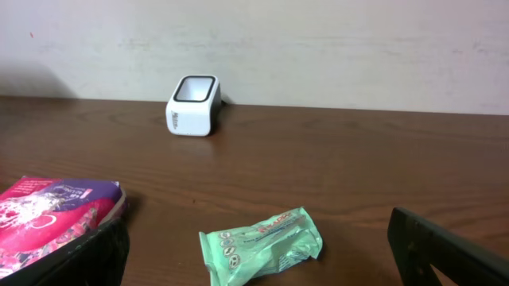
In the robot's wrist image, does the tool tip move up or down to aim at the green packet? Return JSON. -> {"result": "down"}
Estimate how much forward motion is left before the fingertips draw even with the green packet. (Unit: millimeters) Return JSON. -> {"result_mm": 106}
